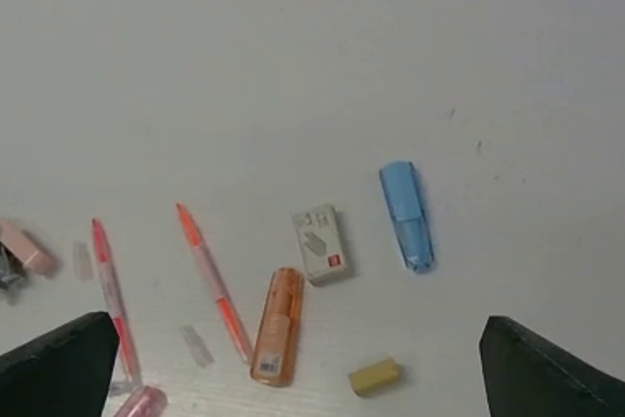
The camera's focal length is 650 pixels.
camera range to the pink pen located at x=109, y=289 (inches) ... 19.8
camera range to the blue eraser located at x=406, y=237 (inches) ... 18.0
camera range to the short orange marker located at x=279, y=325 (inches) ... 17.8
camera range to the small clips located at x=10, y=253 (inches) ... 20.3
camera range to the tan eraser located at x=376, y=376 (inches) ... 16.5
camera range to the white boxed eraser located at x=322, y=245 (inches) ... 18.2
